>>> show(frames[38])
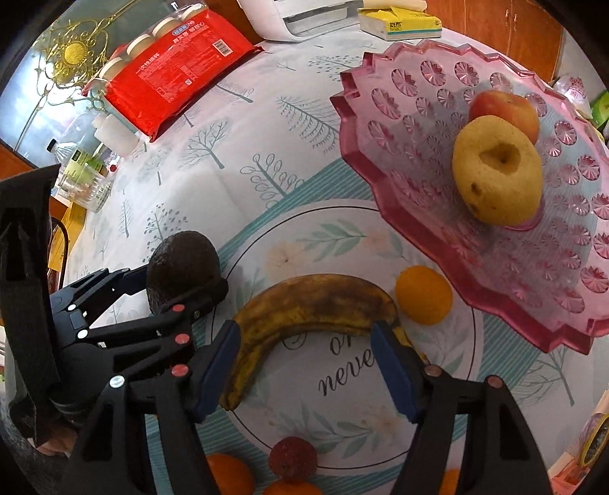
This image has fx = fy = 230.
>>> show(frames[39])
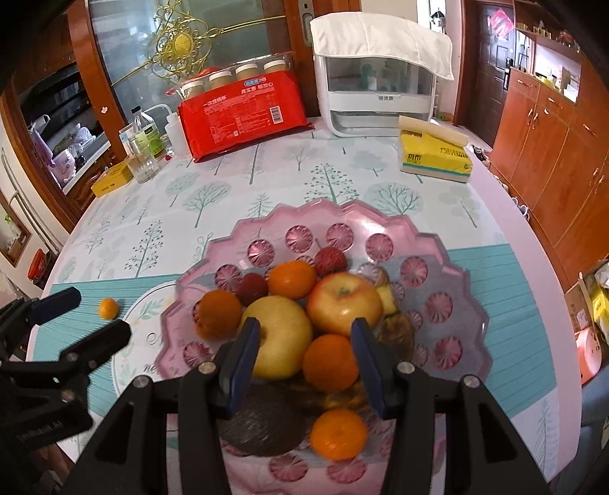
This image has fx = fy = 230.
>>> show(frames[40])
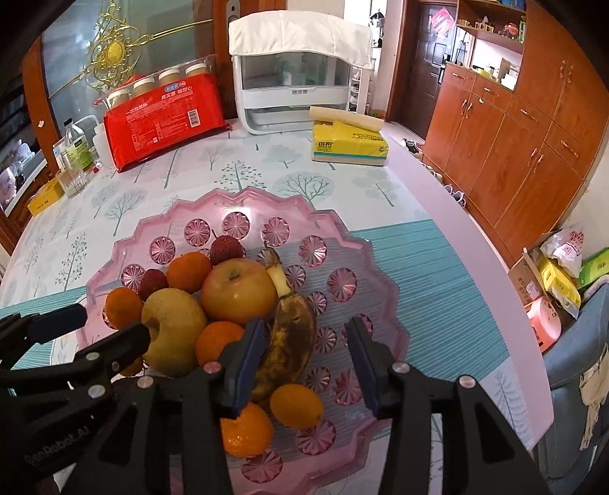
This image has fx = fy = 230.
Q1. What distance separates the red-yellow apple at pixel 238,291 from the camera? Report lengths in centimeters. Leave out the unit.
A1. 16.6

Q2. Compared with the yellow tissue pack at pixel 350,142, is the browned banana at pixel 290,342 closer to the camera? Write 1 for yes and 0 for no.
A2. 1

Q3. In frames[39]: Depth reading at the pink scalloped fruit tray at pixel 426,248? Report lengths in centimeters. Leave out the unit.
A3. 19.7

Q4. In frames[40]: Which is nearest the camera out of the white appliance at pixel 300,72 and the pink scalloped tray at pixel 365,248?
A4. pink scalloped tray

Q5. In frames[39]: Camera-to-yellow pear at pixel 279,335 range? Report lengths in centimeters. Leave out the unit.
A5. 16.5

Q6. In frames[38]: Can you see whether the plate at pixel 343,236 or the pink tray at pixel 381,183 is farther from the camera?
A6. plate

